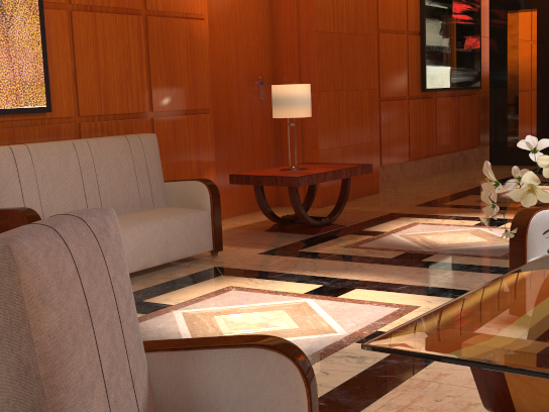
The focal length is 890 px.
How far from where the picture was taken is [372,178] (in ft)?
33.4

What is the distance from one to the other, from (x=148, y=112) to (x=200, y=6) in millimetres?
1121

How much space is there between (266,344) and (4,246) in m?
0.76

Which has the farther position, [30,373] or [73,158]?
[73,158]

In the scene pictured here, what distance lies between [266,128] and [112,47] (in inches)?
106

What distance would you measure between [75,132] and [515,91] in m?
8.38

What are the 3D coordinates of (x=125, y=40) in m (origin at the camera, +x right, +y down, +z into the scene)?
(-1.14, -1.27, 6.99)

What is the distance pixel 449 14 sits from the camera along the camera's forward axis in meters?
12.0

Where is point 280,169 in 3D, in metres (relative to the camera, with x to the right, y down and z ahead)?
(0.05, -0.33, 7.93)

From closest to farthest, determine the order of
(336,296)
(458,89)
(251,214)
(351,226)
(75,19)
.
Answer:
(336,296)
(75,19)
(351,226)
(251,214)
(458,89)

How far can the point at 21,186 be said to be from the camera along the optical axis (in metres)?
5.77

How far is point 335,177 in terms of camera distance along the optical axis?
7.63m

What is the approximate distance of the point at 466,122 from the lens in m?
12.8

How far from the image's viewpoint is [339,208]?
799 cm

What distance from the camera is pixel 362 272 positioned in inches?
236

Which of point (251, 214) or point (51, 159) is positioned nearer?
point (51, 159)

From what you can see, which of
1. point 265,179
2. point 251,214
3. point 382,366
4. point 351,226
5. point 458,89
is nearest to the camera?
point 382,366

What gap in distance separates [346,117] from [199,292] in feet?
14.6

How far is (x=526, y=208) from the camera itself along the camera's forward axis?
4.51 metres

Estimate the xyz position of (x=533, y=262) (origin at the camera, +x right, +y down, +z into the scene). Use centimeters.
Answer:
(108, 23, 369)

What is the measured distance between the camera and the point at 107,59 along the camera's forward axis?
683cm

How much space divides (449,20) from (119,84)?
639 cm

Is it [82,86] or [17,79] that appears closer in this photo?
[17,79]
